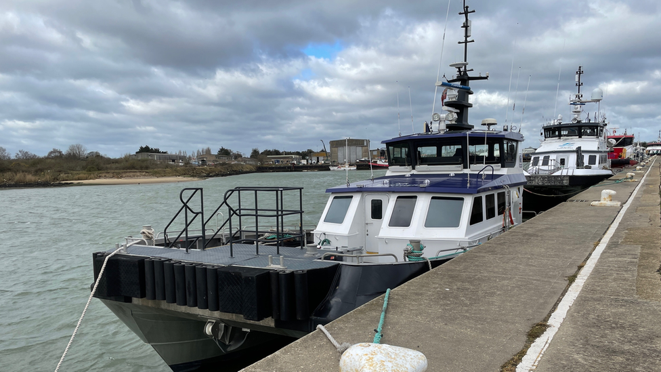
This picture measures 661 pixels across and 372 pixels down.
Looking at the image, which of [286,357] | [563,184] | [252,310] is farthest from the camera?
[563,184]

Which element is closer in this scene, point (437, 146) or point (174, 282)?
point (174, 282)

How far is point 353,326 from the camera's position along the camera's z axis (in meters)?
4.11

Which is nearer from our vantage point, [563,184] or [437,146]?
[437,146]

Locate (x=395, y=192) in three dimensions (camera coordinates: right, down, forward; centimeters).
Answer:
(120, 11, 788)

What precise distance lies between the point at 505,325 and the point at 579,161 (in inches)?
1024

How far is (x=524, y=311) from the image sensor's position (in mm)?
4336

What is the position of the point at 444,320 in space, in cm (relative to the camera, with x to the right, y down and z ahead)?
(112, 131, 416)

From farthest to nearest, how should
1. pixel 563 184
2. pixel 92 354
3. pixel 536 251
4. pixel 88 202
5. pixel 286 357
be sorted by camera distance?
pixel 88 202
pixel 563 184
pixel 92 354
pixel 536 251
pixel 286 357

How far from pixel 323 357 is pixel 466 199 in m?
4.93

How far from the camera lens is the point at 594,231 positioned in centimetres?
905

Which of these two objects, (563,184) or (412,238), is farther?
(563,184)

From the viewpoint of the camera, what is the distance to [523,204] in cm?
2225

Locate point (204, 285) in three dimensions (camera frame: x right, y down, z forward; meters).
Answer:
(-1.71, 1.35, 5.75)

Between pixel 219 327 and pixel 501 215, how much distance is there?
6.68 m

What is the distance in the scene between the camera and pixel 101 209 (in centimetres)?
3566

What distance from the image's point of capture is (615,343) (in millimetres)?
3547

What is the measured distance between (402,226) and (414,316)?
11.3 ft

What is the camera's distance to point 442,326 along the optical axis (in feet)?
13.2

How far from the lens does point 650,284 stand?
5066mm

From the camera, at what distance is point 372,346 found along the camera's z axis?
2.90 meters

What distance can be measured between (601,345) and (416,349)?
1.51 metres

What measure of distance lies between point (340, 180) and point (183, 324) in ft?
200
